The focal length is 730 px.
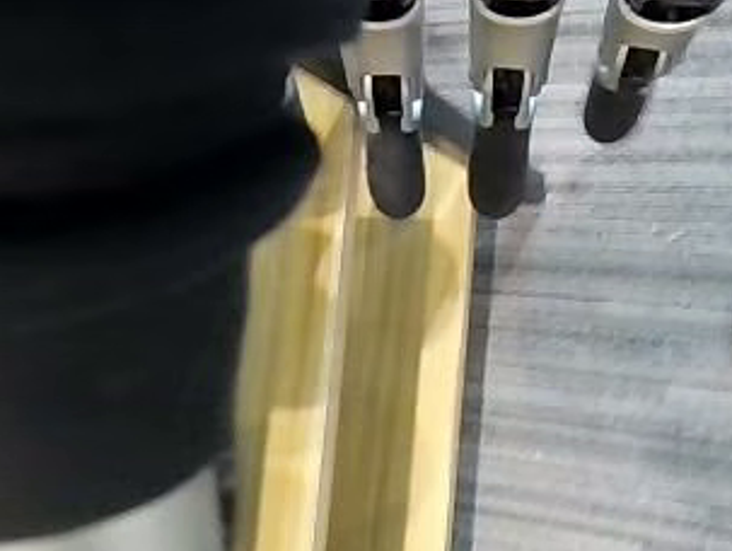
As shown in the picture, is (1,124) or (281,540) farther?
(281,540)

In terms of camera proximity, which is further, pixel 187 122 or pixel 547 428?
pixel 547 428

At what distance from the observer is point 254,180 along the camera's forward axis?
5.8 centimetres

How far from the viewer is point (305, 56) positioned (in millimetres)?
57

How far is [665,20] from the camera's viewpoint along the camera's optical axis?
0.116 meters

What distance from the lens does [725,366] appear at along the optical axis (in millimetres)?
513

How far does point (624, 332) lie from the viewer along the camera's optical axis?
0.553m

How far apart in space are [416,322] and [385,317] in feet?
0.078

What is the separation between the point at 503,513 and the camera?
59.7cm

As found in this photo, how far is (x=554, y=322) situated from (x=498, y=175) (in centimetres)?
44.0

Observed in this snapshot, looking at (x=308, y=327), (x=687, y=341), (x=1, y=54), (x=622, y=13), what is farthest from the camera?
(x=687, y=341)

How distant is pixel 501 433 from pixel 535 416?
1.28 inches

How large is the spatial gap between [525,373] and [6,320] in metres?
0.566

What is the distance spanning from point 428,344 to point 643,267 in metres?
0.180

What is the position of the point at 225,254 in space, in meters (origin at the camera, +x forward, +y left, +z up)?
(0.061, 0.011, 0.002)

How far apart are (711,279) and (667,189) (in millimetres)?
76

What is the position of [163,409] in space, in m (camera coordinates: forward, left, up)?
(0.065, 0.017, -0.011)

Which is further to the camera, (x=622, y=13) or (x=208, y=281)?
(x=622, y=13)

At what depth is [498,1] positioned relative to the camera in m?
0.117

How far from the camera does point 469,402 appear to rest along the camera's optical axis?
2.018 feet

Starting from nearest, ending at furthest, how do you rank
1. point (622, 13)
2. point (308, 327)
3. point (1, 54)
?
point (1, 54), point (622, 13), point (308, 327)

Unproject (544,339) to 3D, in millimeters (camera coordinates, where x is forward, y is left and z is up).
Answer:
(586, -146, -52)

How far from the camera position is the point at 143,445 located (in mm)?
64
